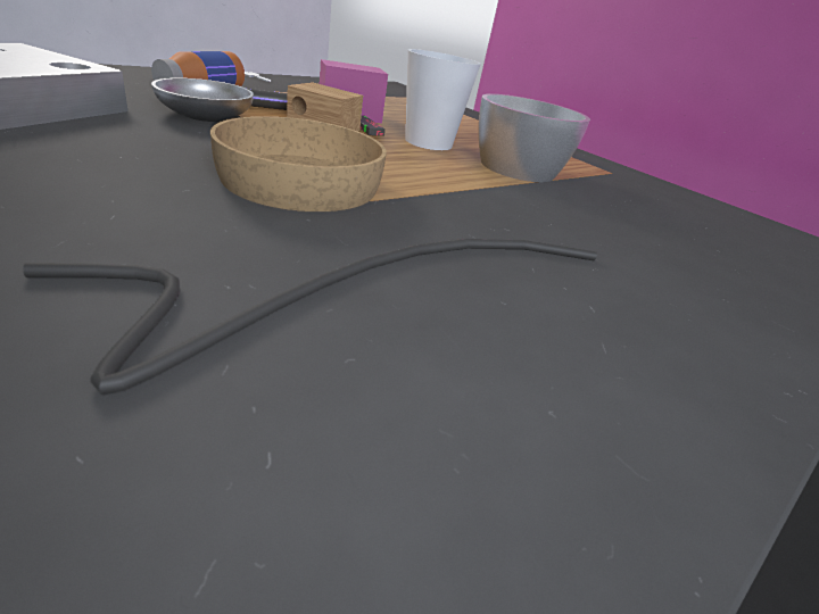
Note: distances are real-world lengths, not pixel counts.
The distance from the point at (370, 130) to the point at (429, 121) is 6.7 centimeters.
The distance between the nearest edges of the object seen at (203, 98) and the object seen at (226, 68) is 2.1 centimeters.
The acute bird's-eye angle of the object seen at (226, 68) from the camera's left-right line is 67 deg.
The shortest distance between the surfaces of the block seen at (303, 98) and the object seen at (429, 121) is 4.7 centimeters.
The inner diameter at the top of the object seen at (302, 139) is 11.9 centimeters.
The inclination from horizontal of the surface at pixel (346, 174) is 89 deg.
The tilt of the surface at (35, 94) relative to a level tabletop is 90 deg.
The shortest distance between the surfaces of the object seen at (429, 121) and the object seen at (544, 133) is 1.6 centimeters.
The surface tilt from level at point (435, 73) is 82 deg.
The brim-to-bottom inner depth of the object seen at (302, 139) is 2.9 centimeters.
